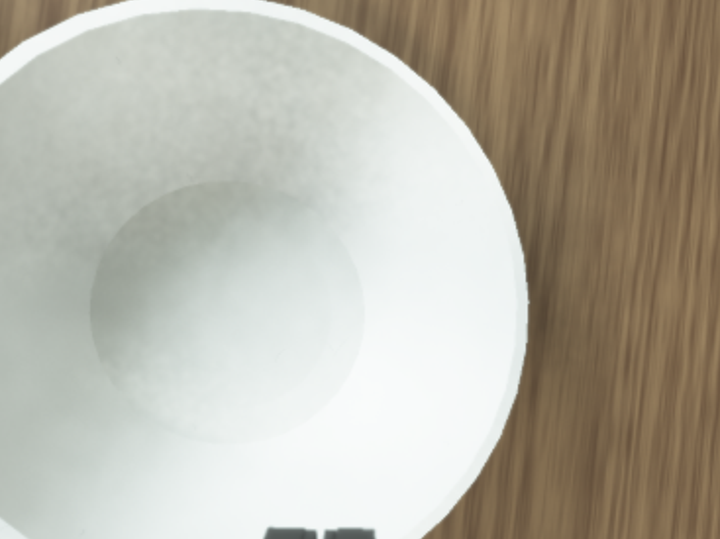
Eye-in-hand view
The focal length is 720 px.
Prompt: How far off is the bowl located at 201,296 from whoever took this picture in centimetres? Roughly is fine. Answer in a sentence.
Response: The camera's distance to the bowl located at 201,296 comes out to 19 centimetres.

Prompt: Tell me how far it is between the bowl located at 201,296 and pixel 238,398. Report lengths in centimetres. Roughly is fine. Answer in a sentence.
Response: From the bowl located at 201,296 to pixel 238,398 it is 3 centimetres.

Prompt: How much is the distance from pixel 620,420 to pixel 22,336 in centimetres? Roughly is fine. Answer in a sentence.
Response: The straight-line distance between pixel 620,420 and pixel 22,336 is 17 centimetres.

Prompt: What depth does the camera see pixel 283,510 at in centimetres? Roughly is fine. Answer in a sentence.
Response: The depth of pixel 283,510 is 17 centimetres.

